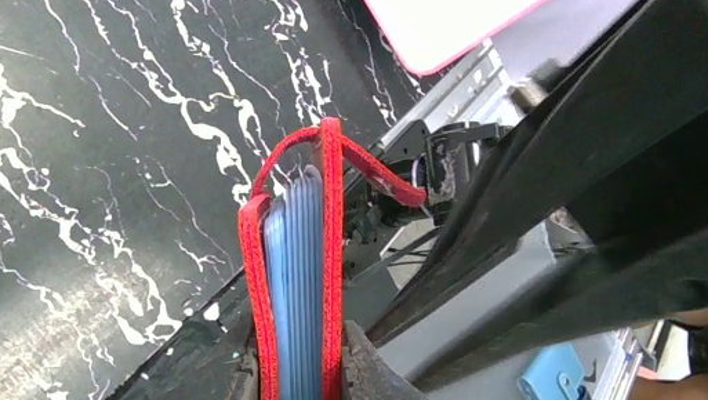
In three-dimensional space, how far apart are the point at x=634, y=341 and the point at x=300, y=229?
Options: 1.573 m | 3.888 m | 2.473 m | 1.001 m
Answer: 1.001 m
How far back from the lens is the point at x=175, y=180?
Options: 0.789 m | 0.259 m | 1.378 m | 0.452 m
Answer: 0.452 m
So which is further, the point at x=26, y=101 or the point at x=322, y=266?
Options: the point at x=26, y=101 | the point at x=322, y=266
Answer: the point at x=26, y=101
Would you say the point at x=639, y=233 is behind the point at x=300, y=229, depth-wise, from the camera's view?
Options: No | Yes
Answer: Yes
Could you estimate how far the point at x=692, y=381 is from the camera?
Options: 1.379 m | 2.991 m | 6.488 m
Answer: 1.379 m
At what distance from the camera does the point at x=634, y=341 appear?
Options: 0.974 m | 1.491 m
Answer: 0.974 m
What's the spatial distance between the point at x=639, y=233 and the point at x=322, y=266?
Options: 0.085 m | 0.186 m
Answer: 0.085 m
Distance of the point at x=175, y=180 relative to the point at x=692, y=381?
Options: 2.907 m | 1.365 m
Answer: 1.365 m
